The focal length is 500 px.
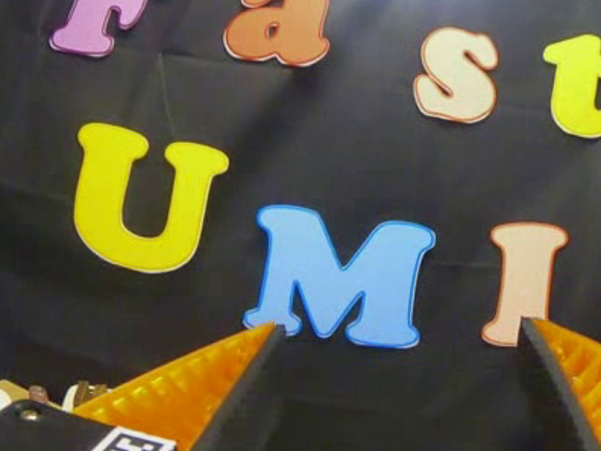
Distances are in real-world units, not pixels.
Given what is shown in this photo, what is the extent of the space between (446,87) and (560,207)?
0.398 meters

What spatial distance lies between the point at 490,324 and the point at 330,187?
0.476 meters

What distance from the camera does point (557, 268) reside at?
96.3 cm

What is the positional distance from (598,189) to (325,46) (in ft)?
2.350

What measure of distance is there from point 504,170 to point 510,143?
71mm

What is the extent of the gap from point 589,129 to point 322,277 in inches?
27.97

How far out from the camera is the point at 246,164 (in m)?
0.984

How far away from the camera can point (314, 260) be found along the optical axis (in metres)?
0.990

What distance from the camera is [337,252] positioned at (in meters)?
0.989

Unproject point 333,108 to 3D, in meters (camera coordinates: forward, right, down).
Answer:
(0.978, 0.065, -0.272)

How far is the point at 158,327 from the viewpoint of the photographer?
0.992 meters

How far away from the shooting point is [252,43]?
95.1cm

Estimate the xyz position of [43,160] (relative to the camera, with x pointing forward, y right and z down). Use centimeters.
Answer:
(96.0, -57.4, -12.4)

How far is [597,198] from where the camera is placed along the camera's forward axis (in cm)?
95.1

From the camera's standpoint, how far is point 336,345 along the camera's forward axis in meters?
0.995

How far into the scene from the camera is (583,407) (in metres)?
0.095

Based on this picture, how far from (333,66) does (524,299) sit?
0.708m

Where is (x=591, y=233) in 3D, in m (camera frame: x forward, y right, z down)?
(0.952, 0.638, 0.047)
